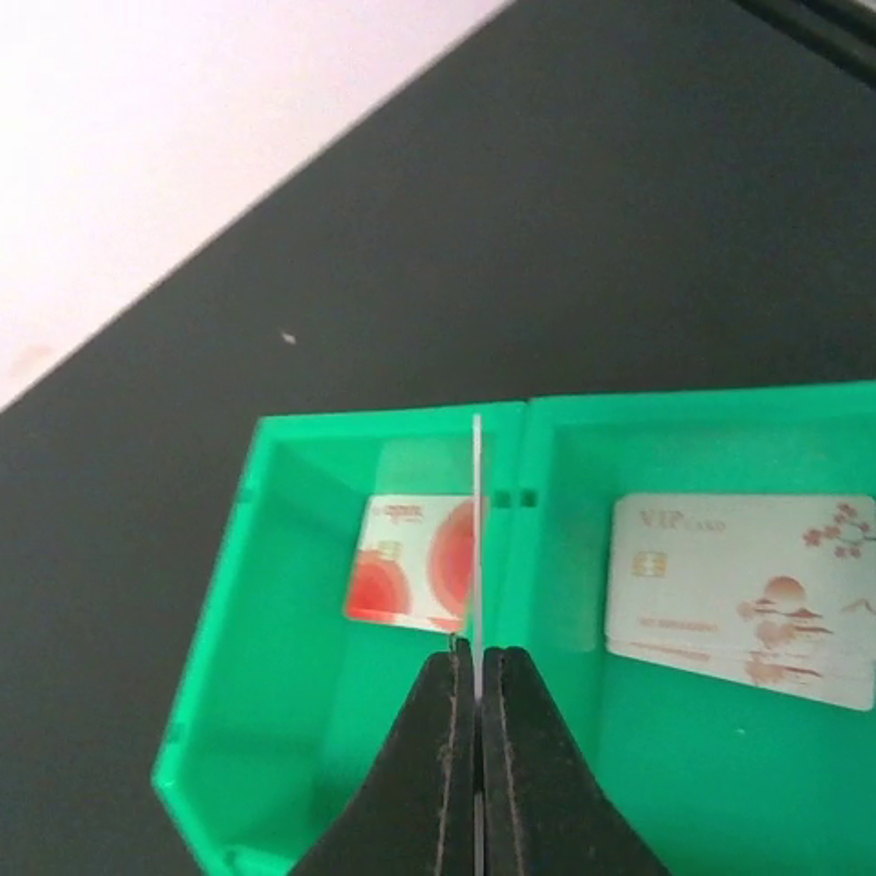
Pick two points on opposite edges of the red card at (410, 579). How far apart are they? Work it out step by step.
Actual span ≈ 5.7 cm
Opposite edges: (405, 626), (420, 496)
Span in the image = √((420 - 405)² + (626 - 496)²) = 131 px
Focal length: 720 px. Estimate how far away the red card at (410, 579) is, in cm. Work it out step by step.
Depth = focal length · actual span / span in the image = 720 · 5.7 / 131 = 31.3 cm
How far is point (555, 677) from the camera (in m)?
0.222
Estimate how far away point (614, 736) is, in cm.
25.5
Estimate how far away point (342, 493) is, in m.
0.322
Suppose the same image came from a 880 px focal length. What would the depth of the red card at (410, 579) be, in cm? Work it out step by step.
Depth = focal length · actual span / span in the image = 880 · 5.7 / 131 = 38.3 cm
